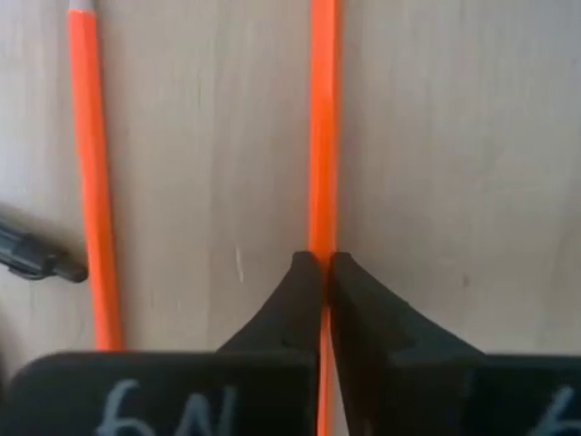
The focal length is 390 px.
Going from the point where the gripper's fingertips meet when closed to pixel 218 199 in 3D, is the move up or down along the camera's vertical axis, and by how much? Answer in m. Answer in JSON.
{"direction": "up", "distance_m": 0.022}

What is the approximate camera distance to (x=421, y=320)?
7.0 centimetres

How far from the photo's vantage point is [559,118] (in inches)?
3.15

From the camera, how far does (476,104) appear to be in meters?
0.08

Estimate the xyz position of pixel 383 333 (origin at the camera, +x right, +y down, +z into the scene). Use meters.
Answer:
(0.015, 0.019, 0.065)

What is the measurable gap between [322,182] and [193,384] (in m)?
0.06

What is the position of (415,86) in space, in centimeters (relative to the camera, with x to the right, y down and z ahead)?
(2.5, -2.6, 7.9)

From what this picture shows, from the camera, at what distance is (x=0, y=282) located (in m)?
0.10

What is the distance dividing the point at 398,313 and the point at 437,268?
0.066 feet

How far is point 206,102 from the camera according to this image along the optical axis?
0.276 ft

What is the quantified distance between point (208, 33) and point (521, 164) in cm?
7.1

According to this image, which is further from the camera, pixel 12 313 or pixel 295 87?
pixel 12 313

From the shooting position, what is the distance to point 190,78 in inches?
3.27

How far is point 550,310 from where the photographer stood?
3.50 inches

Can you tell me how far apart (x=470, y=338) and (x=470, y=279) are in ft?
0.05

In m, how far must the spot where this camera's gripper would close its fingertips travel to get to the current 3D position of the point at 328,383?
0.03

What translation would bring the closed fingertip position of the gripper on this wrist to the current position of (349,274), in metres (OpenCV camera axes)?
(0.005, -0.006, -0.021)

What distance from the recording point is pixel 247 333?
0.209 feet

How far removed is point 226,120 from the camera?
0.08m

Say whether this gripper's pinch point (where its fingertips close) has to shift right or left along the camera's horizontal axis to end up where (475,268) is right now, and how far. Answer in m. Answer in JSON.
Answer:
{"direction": "right", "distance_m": 0.032}

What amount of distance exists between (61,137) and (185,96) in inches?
1.29

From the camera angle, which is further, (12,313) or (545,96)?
(12,313)

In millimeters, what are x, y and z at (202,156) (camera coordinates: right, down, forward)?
(-20, -14, 87)

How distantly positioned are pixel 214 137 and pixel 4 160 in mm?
54
